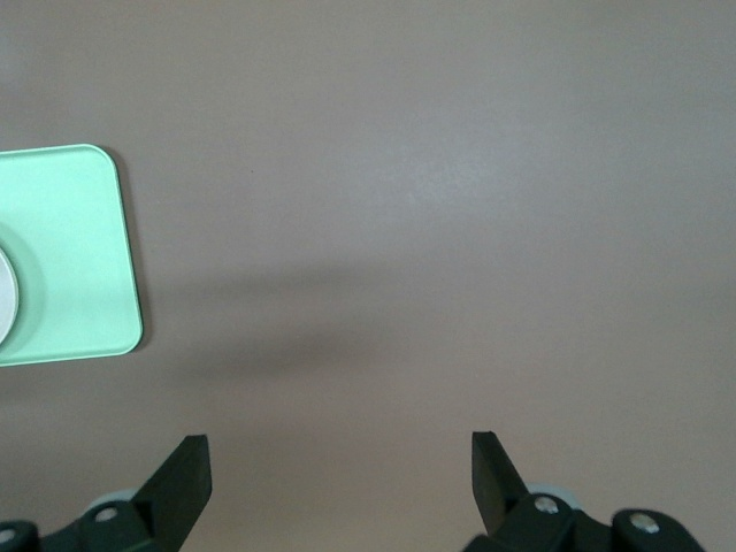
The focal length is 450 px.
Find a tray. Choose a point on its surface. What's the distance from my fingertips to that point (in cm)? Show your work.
Where the fingertips would meet: at (341, 439), depth ≈ 16.4 cm
Tray: at (62, 217), depth ≈ 55.4 cm
Forward = object depth - fingertip depth = 55.4 - 16.4 = 39.0 cm
Right of the fingertips ≈ -37.7 cm
Down from the fingertips ≈ -13.5 cm
Total distance = √(forward² + right² + down²) = √(39.0² + (-37.7)² + (-13.5)²) = 55.9 cm
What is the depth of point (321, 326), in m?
0.57
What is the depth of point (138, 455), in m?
0.60
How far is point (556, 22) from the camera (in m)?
0.53
